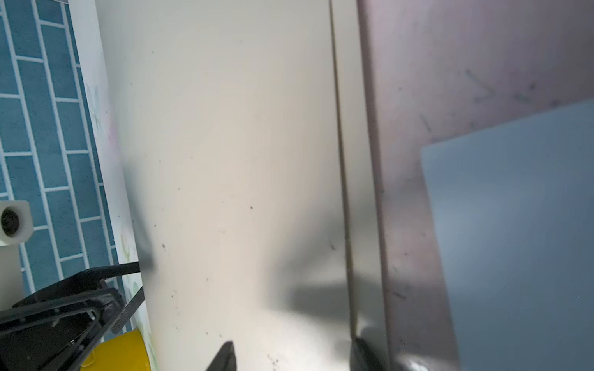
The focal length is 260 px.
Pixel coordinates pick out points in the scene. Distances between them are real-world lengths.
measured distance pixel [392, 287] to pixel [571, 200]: 2 inches
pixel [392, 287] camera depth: 3 inches
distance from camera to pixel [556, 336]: 2 inches
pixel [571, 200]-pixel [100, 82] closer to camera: pixel [571, 200]
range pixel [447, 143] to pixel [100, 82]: 18 inches
